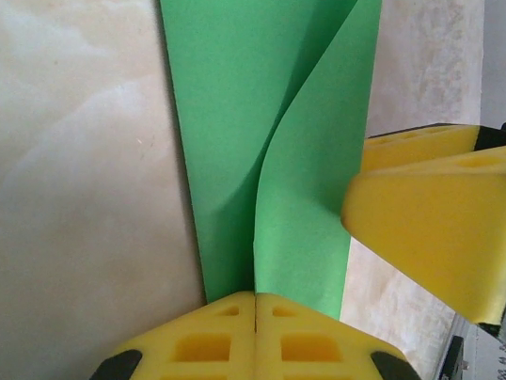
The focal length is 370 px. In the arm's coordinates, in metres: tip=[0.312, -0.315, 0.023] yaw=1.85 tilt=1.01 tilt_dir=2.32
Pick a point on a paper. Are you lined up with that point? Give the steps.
Paper: at (240, 118)
Where the gripper would land if lowered straight down: (229, 304)
Offset right in the picture ~ -0.004 m
Offset up in the picture ~ 0.049 m
Picture right, in the arm's axes = (cos(yaw), sin(yaw)) = (cos(1.85), sin(1.85)) = (-0.276, 0.961)
Picture up, in the arm's axes = (-sin(yaw), cos(yaw)) = (-0.961, -0.276)
Move = offset right * picture right + offset up * picture up = -0.004 * (-0.276, 0.961) + 0.049 * (-0.961, -0.276) = (-0.046, -0.017) m
New position = tip + move = (0.312, -0.315) + (-0.046, -0.017) = (0.266, -0.332) m
Distance to move = sqrt((-0.046)**2 + (-0.017)**2) = 0.049 m
Lined up (within 0.02 m)? 0.049 >= 0.02, so no
